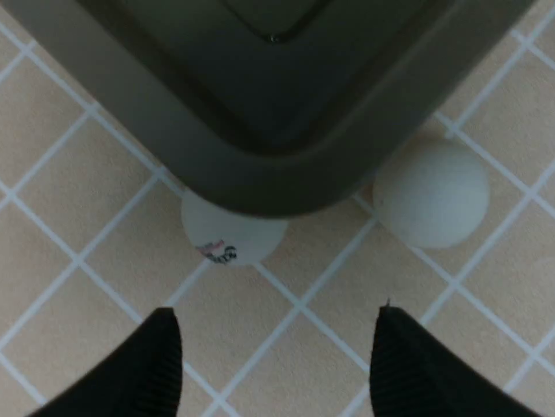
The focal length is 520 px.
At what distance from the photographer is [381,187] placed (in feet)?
0.64

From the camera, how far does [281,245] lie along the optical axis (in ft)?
0.71

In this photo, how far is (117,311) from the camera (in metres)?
0.21

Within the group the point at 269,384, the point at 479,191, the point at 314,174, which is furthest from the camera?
the point at 269,384

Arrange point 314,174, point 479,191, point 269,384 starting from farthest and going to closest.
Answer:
point 269,384 > point 479,191 > point 314,174

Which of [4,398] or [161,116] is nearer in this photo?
[161,116]

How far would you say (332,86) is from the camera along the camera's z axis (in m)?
0.23

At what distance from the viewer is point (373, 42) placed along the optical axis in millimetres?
230

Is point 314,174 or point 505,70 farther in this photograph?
point 505,70

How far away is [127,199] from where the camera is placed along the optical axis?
8.66 inches

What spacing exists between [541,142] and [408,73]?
117 millimetres

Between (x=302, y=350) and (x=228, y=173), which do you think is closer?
(x=228, y=173)

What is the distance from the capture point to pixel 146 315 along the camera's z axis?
21.2 centimetres

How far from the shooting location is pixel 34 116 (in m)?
0.23

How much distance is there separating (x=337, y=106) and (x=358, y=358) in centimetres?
10.2

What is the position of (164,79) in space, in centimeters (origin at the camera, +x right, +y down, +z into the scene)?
(-3.1, -3.5, 14.2)

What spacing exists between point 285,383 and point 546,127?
0.15m

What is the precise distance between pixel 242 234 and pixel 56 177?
84 mm

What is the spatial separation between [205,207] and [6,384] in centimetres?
10.7

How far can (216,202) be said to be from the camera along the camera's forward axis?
13.2cm

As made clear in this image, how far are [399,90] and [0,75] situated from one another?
0.602ft

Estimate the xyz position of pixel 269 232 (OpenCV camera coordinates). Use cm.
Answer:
(-0.3, 1.0, 21.6)

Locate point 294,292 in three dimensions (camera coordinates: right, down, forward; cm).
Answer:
(0.7, 3.4, 21.3)
